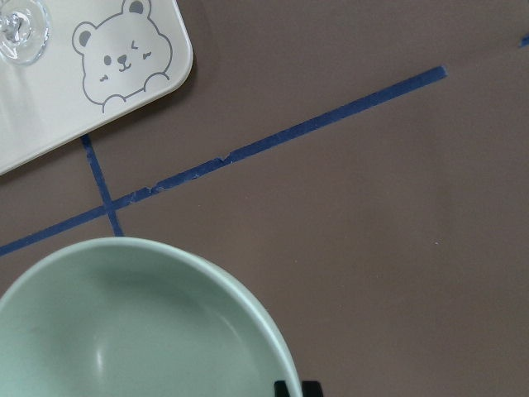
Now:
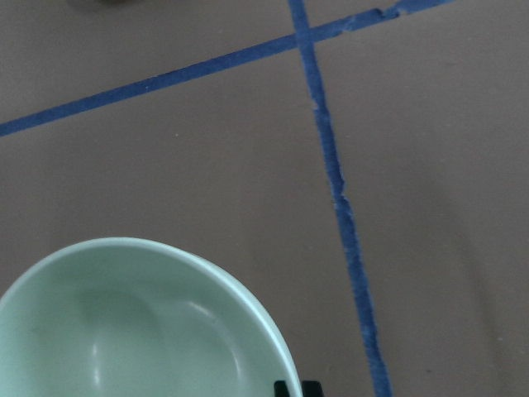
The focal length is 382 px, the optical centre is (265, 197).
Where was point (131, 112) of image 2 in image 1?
[20, 260]
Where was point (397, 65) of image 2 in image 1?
[160, 225]
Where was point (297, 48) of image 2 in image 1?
[104, 216]
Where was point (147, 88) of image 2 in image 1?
[26, 243]
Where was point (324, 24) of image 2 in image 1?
[116, 200]
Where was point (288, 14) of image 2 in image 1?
[95, 194]
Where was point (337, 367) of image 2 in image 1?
out of view
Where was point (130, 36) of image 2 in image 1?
[10, 210]
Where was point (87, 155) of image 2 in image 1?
[1, 287]
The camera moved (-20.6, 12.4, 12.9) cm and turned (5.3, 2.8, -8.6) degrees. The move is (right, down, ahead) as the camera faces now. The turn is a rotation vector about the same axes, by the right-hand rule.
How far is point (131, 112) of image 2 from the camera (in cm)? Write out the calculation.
Same point in image 1: (20, 260)
Lens distortion: small
With the camera's turn undone = (20, 260) rotated by (-5.3, -2.8, 8.6) degrees = (-21, 259)
Disparity in x = -21 - 131 = -152 px
Pixels from centre = -21 - 265 = -286 px
Depth = (focal length * move right - pixels from centre * move ahead) / disparity = (382 * (-20.6) - (-286) * 12.9) / (-152) = (-7869.2 - (-3689.4)) / (-152) = -4179.8 / (-152) = 27.5 cm
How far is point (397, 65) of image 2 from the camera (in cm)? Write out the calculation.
Same point in image 1: (160, 225)
Lens distortion: small
With the camera's turn undone = (160, 225) rotated by (-5.3, -2.8, 8.6) degrees = (133, 244)
Disparity in x = 133 - 397 = -264 px
Pixels from centre = 133 - 265 = -132 px
Depth = (focal length * move right - pixels from centre * move ahead) / disparity = (382 * (-20.6) - (-132) * 12.9) / (-264) = (-7869.2 - (-1702.8)) / (-264) = -6166.4 / (-264) = 23.4 cm
